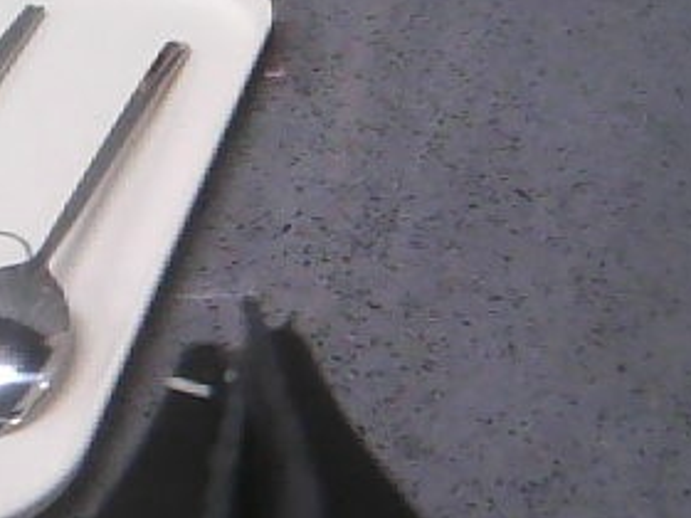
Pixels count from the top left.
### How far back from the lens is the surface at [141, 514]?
8.5 cm.

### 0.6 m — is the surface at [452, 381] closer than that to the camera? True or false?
True.

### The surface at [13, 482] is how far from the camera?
29.4 cm.

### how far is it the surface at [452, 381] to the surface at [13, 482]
12.0 cm.

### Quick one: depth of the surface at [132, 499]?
8.6 cm.

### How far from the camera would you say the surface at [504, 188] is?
40.8 cm.

